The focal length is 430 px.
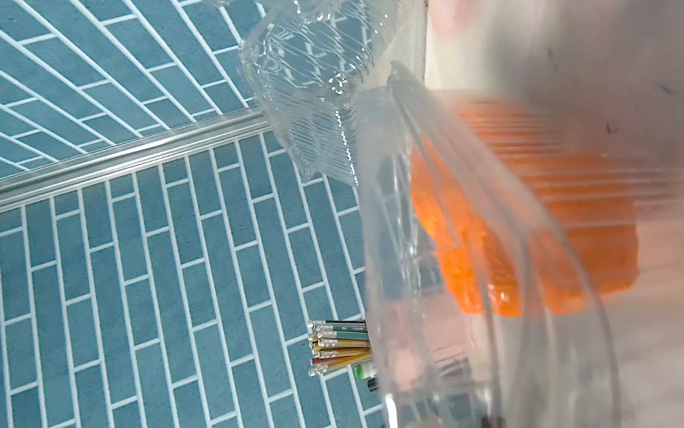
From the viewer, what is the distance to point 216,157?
0.762 meters

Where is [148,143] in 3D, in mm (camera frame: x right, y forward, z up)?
(-295, 755, 107)

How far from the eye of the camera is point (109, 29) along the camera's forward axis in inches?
20.78

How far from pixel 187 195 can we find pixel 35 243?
0.737 feet

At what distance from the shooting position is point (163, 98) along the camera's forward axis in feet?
2.195

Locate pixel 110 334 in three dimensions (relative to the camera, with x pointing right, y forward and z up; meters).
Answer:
(-0.324, 0.721, -0.160)

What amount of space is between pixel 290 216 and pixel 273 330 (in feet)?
0.532

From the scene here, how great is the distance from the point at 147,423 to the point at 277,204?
331 millimetres

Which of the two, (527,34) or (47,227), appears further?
(47,227)

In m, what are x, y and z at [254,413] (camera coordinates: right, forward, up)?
(-0.116, 0.670, -0.261)

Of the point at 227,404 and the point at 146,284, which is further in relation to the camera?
the point at 146,284

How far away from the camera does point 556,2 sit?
0.132 m

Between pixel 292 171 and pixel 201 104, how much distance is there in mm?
163

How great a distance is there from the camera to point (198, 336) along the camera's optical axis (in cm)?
70.3

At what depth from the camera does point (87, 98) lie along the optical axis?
0.630 meters

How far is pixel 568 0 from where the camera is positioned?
12.4 cm

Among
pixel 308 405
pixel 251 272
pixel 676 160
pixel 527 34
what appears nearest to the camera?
pixel 676 160

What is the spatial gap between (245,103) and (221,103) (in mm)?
36

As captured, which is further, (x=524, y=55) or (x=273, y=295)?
(x=273, y=295)

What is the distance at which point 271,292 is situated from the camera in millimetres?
703

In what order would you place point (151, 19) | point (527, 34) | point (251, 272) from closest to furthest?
point (527, 34) < point (151, 19) < point (251, 272)

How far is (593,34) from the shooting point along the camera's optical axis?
117 mm

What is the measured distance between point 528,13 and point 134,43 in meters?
0.520
